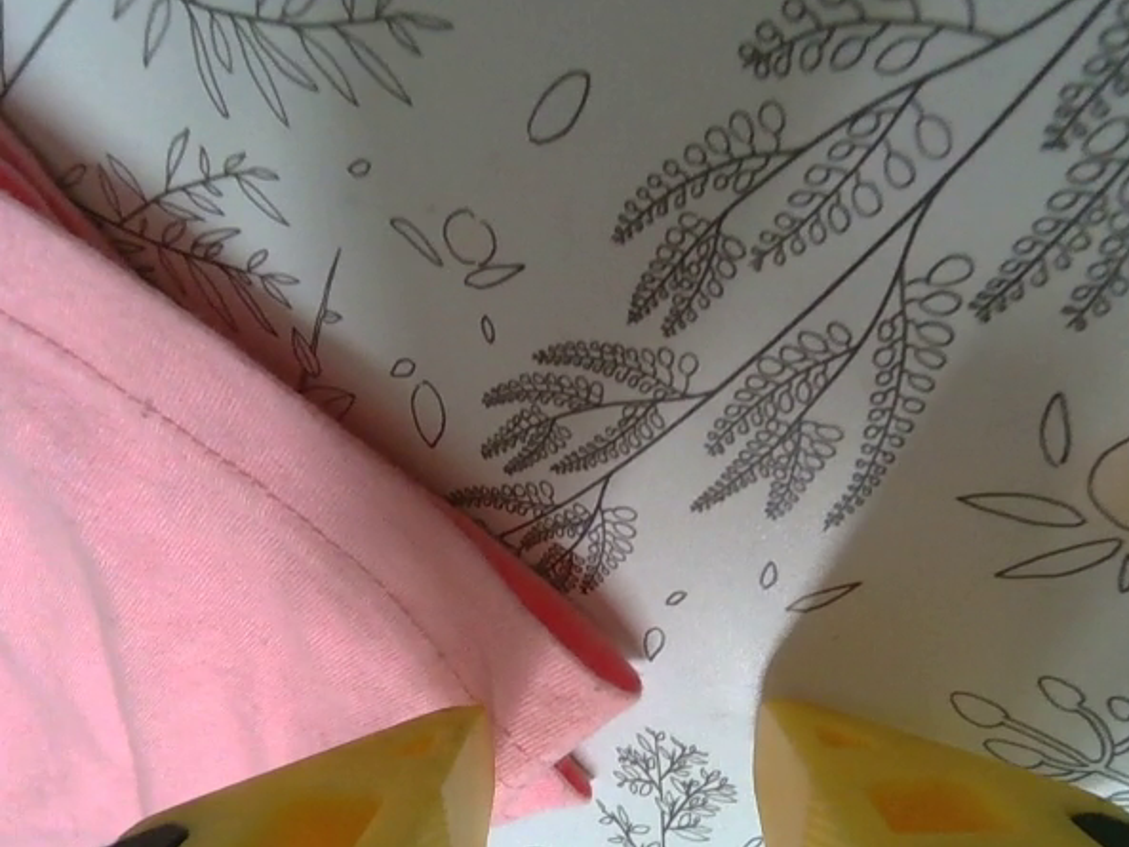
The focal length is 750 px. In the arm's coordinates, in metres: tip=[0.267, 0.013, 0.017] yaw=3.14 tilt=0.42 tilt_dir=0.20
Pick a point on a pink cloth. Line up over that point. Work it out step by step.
Pink cloth: pixel (235, 596)
Spot straight below the gripper: (637, 712)
Error right in the picture ~ -0.063 m
Error up in the picture ~ 0.003 m
Picture right, in the arm's axes = (cos(yaw), sin(yaw)) = (cos(3.14), sin(3.14)) = (-1.000, 0.002)
Picture up, in the arm's axes = (-sin(yaw), cos(yaw)) = (-0.002, -1.000)
Move = error right * picture right + error up * picture up = -0.063 * (-1.000, 0.002) + 0.003 * (-0.002, -1.000) = (0.063, -0.003) m
Goal = tip + move = (0.267, 0.013) + (0.063, -0.003) = (0.330, 0.010) m
Distance to move = sqrt(0.063**2 + (-0.003)**2) = 0.063 m
Already lined up (within 0.02 m)? 0.063 >= 0.02, so no
